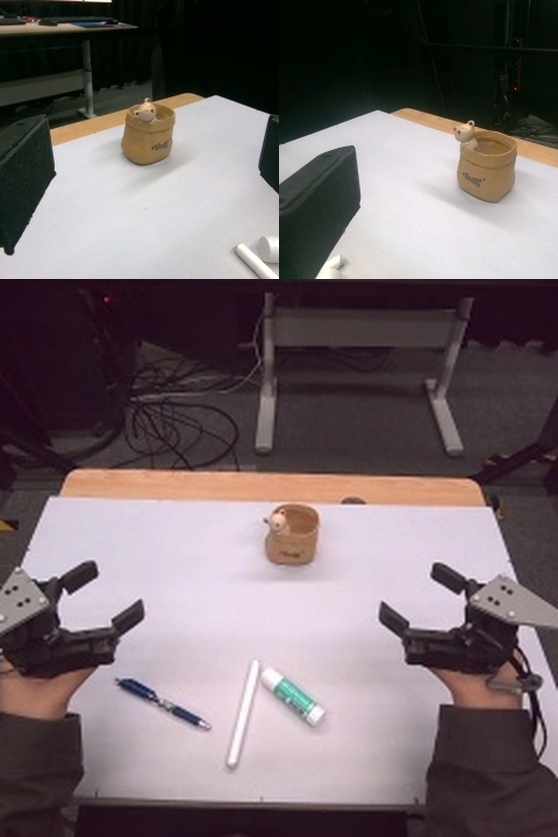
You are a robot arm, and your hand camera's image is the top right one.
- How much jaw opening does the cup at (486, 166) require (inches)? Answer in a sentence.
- A gripper closing on the cup at (486, 166) needs an opening of about 3.0 in.
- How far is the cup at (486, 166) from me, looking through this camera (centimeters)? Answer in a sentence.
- The cup at (486, 166) sits 32.6 cm from the camera.
